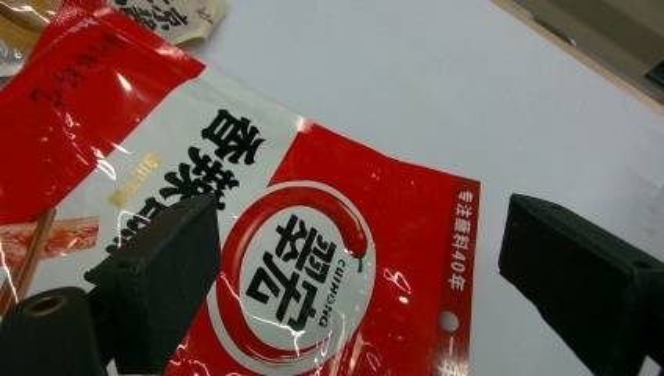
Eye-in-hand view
camera range to the spot at column 526, row 149 (centimetres):
23.3
camera range to the spot at column 465, row 199 (centimetres):
17.5
the spot at column 414, row 79-the spot at column 370, row 213 closer to camera:
spot at column 370, row 213
distance from the spot at column 353, row 334 to the spot at column 190, row 246 (centimetres):
7.8
